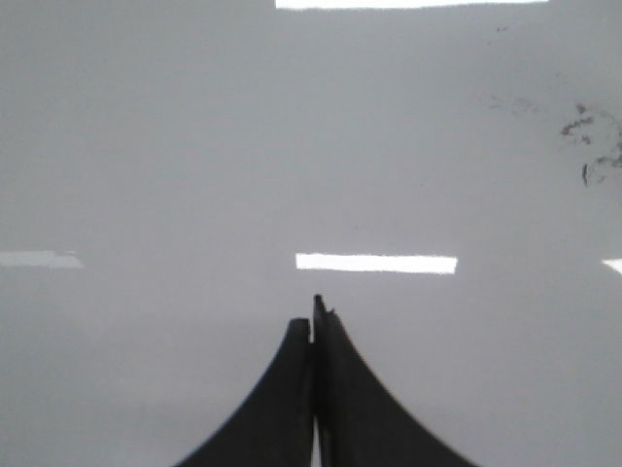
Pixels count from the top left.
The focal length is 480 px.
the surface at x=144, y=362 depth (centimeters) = 33
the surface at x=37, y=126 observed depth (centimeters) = 35
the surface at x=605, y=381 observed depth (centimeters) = 31
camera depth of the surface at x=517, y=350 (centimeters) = 32
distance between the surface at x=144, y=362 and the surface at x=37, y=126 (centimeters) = 19
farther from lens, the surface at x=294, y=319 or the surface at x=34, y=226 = surface at x=34, y=226
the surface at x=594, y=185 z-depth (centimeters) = 33
